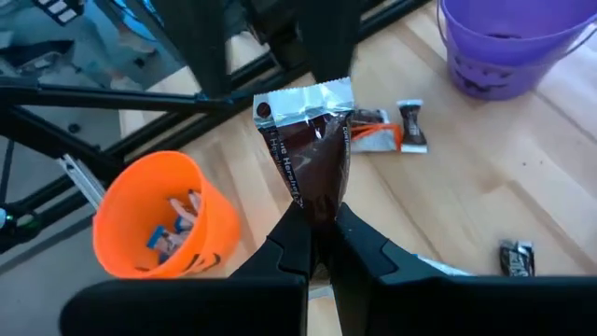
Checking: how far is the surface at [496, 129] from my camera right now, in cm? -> 36.4
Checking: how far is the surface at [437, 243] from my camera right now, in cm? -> 33.2
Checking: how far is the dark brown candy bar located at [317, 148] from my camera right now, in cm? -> 9.2
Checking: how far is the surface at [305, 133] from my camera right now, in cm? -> 9.1
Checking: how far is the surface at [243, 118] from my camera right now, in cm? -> 50.4
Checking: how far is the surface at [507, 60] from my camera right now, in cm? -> 30.2
